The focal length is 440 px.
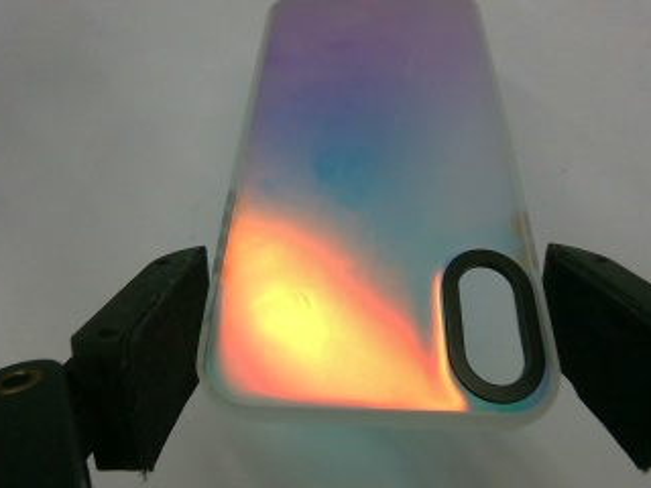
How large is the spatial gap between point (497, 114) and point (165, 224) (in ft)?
0.430

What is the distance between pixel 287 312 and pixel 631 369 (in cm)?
5.8

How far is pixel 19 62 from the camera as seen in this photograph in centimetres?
22.4

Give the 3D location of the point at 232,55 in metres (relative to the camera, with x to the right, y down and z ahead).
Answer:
(-0.046, -0.094, 0.222)

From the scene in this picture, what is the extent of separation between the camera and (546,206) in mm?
180

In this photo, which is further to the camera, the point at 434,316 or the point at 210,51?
the point at 210,51

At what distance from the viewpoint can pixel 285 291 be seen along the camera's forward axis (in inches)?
3.34

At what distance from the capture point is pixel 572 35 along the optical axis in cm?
22.4

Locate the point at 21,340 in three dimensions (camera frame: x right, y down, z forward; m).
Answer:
(-0.110, 0.035, 0.161)

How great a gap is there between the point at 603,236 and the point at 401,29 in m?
0.114

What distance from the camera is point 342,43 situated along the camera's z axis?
0.134 meters

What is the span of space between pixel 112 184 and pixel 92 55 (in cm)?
8.2

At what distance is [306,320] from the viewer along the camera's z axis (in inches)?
3.23

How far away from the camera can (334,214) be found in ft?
0.305

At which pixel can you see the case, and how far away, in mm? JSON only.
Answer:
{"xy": [365, 222], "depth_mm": 92}

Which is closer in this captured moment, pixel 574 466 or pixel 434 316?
pixel 434 316

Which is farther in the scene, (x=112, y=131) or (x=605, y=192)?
(x=112, y=131)

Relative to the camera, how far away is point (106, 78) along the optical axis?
0.714ft
